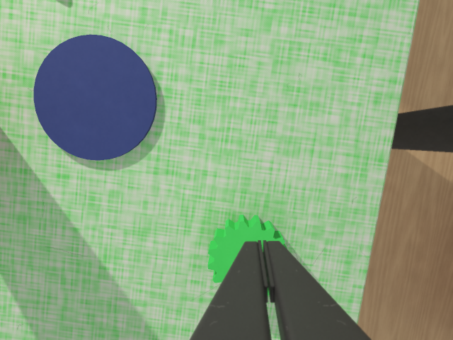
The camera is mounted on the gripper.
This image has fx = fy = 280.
[request] Would the gripper still be short of the gear at pixel x=235, y=241 after advancing 16cm in the direction it points? (yes/no)
[reply] no
[request] Would the gripper still be short of the coaster at pixel x=95, y=97 after advancing 4.3cm in the direction it points? (yes/no)
[reply] yes
[request] Would the gripper still be short of the point at x=357, y=236 after advancing 5.4cm in the direction it points? (yes/no)
[reply] yes
[request] Would the gripper still be short of the point at x=214, y=61 after advancing 20cm in the direction it points? (yes/no)
[reply] no
